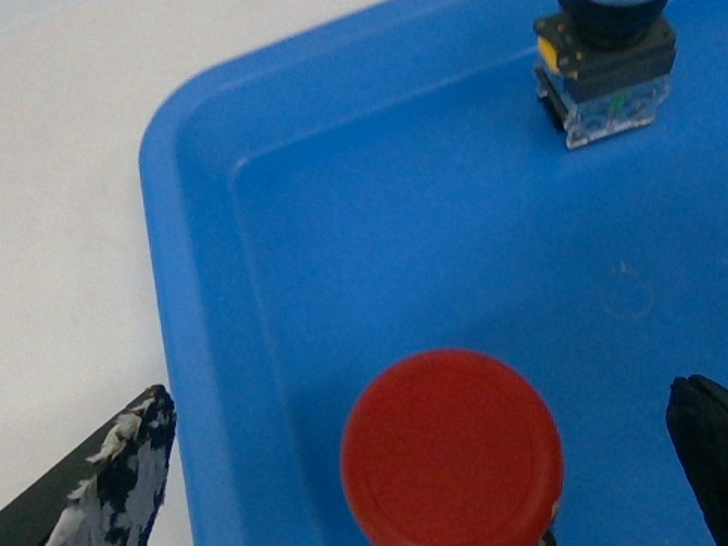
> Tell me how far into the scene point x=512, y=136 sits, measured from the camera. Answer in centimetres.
21.6
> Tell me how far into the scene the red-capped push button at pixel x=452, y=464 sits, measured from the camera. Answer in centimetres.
10.0
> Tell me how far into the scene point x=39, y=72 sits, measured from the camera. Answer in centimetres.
29.3
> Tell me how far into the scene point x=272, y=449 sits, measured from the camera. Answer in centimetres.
17.1
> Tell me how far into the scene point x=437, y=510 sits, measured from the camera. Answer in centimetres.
9.8
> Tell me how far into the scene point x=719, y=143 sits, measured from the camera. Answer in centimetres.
19.9
